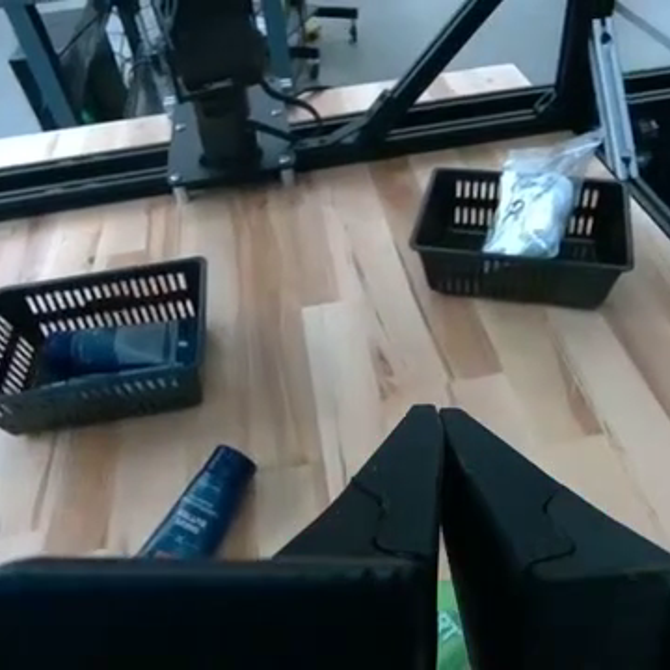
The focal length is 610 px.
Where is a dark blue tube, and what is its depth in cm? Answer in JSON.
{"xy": [192, 531], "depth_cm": 33.1}
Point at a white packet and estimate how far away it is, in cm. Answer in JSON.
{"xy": [544, 170], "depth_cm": 45.7}
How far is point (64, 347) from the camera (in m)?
0.431
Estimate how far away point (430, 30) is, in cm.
315.8
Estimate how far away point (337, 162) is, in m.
0.627
